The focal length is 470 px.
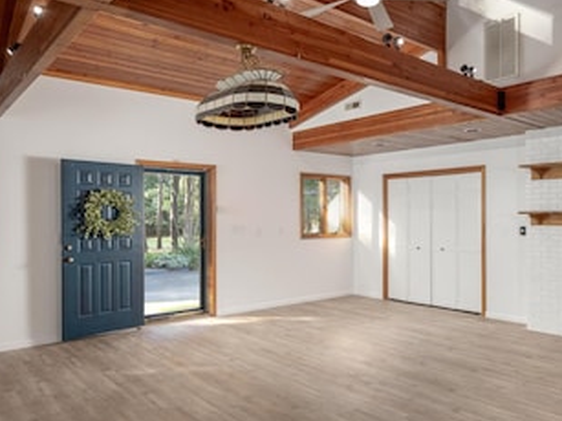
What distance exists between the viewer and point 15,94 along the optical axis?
4853 mm

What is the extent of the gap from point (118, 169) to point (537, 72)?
5132mm

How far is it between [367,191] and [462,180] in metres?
2.00

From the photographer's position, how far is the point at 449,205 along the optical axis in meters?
7.00

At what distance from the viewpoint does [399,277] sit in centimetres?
775

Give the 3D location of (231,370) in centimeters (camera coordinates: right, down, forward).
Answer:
(-41, 152, 462)

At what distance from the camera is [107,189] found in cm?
633

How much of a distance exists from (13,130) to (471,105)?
16.5 ft

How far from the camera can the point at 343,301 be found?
8.01m

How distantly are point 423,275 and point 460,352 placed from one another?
265 cm

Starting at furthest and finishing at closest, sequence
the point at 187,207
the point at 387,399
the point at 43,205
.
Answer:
the point at 187,207 > the point at 43,205 > the point at 387,399

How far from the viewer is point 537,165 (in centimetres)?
545

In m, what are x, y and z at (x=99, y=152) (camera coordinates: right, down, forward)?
(-2.14, -0.71, 6.42)

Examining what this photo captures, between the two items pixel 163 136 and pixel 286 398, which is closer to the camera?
pixel 286 398

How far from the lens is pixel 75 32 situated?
3.34m

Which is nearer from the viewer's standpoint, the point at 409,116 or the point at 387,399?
the point at 387,399

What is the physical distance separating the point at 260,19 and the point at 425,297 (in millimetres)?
5480

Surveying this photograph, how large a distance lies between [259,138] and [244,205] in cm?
109

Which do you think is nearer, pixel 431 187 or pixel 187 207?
pixel 431 187

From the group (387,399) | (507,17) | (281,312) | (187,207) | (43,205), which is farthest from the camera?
(187,207)

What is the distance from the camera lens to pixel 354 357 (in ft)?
15.7

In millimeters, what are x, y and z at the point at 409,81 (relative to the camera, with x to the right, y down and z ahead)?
(1135, -1107, 3962)

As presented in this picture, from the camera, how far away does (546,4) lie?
4812mm
